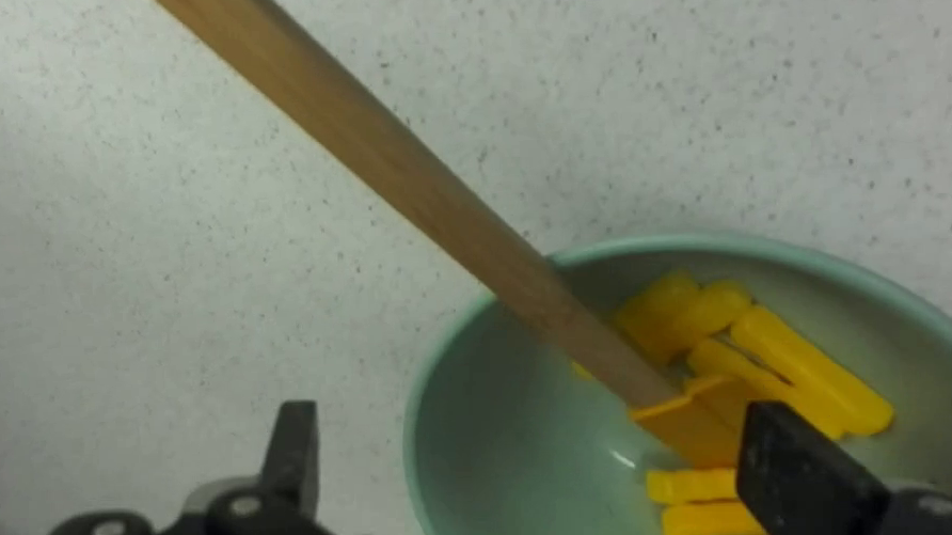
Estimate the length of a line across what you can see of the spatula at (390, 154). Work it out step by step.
True span ≈ 1.4 cm
Opposite edges: (365, 183), (411, 131)
Span in the image = √((411 − 365)² + (183 − 131)²) = 69 px
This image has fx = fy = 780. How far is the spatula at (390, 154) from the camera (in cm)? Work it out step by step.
Depth = focal length × true span ÷ span in the image = 780 × 1.4 ÷ 69 = 15.8 cm
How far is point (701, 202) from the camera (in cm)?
25.2
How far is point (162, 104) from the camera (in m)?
0.342
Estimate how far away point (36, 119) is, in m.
0.375
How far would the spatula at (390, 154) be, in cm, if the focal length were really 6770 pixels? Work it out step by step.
Depth = focal length × true span ÷ span in the image = 6770 × 1.4 ÷ 69 = 137.4 cm
